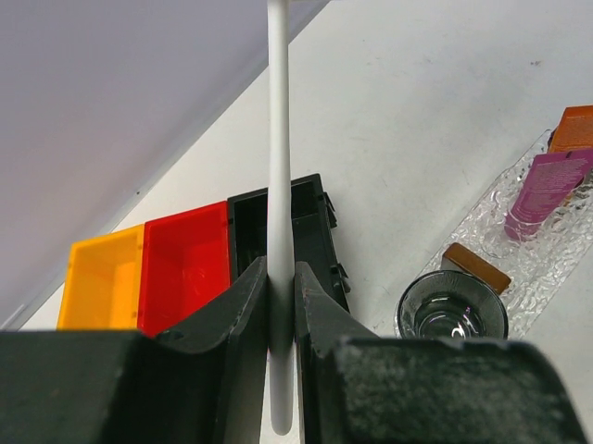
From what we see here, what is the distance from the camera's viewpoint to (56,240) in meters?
0.593

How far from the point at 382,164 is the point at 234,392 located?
1.530 feet

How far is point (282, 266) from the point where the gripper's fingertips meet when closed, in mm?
26

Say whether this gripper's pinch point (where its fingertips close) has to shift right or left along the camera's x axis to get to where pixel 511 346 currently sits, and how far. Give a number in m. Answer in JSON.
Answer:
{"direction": "right", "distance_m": 0.025}

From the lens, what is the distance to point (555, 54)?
49.0cm

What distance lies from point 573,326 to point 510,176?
18.0 cm

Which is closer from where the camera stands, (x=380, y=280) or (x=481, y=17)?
(x=380, y=280)

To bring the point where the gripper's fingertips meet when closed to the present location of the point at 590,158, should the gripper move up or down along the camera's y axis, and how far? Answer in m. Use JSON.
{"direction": "up", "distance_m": 0.067}

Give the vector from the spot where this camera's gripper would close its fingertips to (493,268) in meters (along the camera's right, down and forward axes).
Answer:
(0.184, 0.021, 0.177)

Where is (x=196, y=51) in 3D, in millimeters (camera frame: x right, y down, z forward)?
(-159, -285, 589)

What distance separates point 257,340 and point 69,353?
7.3 cm

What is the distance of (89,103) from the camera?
51.4cm

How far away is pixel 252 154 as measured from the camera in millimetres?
580

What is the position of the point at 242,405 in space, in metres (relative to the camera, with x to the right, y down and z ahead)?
(-0.011, 0.039, 0.079)

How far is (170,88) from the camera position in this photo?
590 mm

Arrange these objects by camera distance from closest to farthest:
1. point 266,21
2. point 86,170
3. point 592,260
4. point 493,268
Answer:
point 493,268 → point 592,260 → point 86,170 → point 266,21

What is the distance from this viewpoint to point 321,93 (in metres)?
0.589

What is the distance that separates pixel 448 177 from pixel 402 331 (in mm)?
248

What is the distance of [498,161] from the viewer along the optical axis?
1.483ft

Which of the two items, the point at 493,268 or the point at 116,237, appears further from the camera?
the point at 116,237

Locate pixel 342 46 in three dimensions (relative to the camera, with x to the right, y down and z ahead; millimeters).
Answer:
(81, -307, 619)

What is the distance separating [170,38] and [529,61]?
0.518 metres

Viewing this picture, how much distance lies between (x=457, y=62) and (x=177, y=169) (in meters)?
0.470

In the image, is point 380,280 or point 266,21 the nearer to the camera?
point 380,280

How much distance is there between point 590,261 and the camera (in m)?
0.377

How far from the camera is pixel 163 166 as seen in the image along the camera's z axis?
0.640 m

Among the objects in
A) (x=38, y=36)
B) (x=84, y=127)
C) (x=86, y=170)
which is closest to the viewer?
(x=38, y=36)
